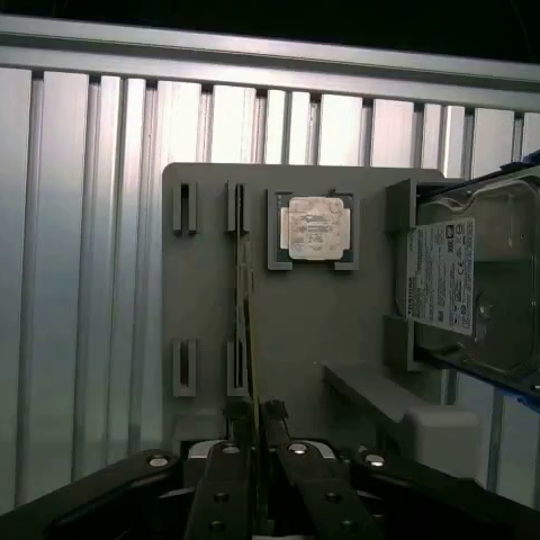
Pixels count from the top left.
For the slowest grab of the hard drive located at <485, 276>, should the gripper parked at the left or right edge of the picture be used?
Answer:
left
Which would survive longer if the image were gradually cropped from the right: the hard drive located at <485, 276> or the processor chip located at <317, 233>?
Answer:
the processor chip
